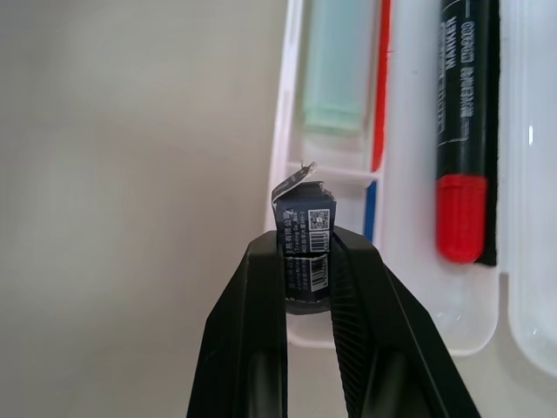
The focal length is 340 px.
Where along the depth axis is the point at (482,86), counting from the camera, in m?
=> It's roughly 0.135 m from the lens.
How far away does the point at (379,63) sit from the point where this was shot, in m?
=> It's 0.146 m away.
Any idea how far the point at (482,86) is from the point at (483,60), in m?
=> 0.011 m or so.
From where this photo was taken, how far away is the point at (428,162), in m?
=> I'd say 0.149 m.
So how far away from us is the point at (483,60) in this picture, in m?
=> Depth: 0.137 m.
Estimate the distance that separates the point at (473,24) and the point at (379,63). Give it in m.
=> Best guess: 0.039 m.
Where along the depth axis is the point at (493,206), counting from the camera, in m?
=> The camera is 0.134 m from the point at (493,206).
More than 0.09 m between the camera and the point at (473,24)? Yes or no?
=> Yes.
